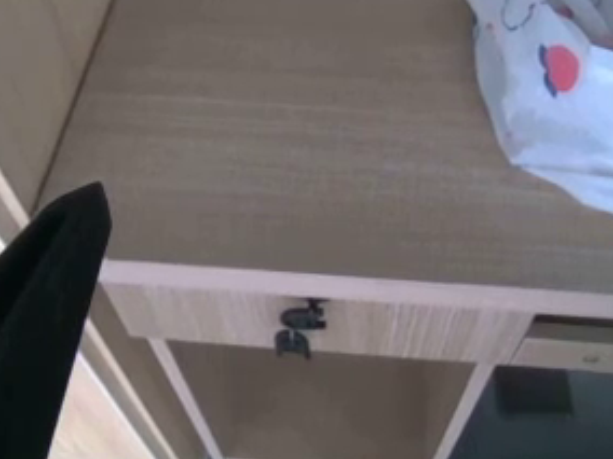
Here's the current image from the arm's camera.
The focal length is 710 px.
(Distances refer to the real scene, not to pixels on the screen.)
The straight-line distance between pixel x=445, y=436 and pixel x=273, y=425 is 11.0 inches.
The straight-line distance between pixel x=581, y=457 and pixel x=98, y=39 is 35.0 inches.
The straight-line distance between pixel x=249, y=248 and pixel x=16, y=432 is 12.4 inches.
